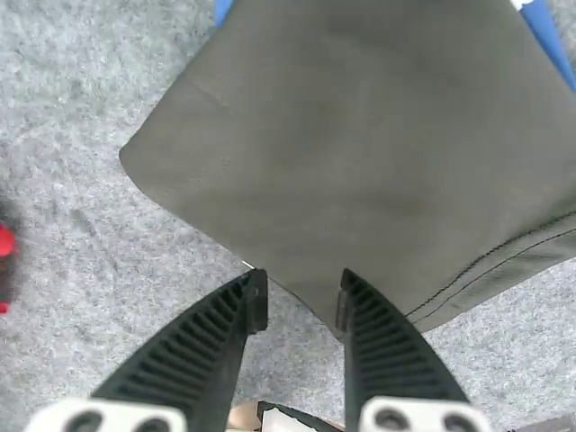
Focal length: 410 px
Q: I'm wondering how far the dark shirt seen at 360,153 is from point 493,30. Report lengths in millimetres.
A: I get 65 mm.
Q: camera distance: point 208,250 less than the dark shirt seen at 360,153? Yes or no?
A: no
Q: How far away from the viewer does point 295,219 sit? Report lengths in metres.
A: About 0.172 m from the camera.
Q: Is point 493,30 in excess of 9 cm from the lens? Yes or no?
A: yes
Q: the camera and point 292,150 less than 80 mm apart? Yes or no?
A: no
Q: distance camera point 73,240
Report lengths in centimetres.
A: Close to 23.3 cm.
